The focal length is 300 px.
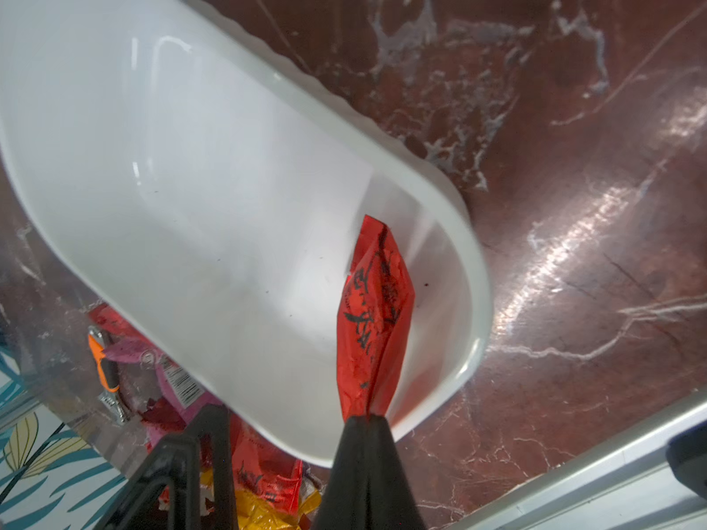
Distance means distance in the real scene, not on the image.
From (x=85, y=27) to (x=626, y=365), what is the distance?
310 millimetres

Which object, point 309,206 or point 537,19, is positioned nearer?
point 537,19

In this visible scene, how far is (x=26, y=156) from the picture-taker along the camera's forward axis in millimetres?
168

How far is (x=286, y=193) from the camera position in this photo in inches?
7.04

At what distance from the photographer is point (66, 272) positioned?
0.358 m

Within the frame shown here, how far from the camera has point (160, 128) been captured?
7.84 inches

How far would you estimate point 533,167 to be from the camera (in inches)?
4.82

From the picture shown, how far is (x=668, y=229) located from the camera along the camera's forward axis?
0.366 ft

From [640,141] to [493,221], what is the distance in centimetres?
5.6

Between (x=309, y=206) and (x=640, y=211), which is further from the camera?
(x=309, y=206)

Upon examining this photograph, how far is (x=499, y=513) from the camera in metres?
0.216

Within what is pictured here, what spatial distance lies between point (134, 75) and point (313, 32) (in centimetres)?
12.3

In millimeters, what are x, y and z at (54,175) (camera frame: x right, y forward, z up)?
(-176, 181, 49)

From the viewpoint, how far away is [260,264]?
211 mm

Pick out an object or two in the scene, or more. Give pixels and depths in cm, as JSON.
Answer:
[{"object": "red tea bag", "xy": [374, 312], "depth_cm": 12.0}, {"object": "storage box", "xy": [177, 160], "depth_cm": 20.4}]

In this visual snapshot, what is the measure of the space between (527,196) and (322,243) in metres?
0.110

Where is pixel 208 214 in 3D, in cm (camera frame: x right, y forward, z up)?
(-10.1, 21.3, 3.3)

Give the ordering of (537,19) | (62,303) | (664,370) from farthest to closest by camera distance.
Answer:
1. (62,303)
2. (664,370)
3. (537,19)
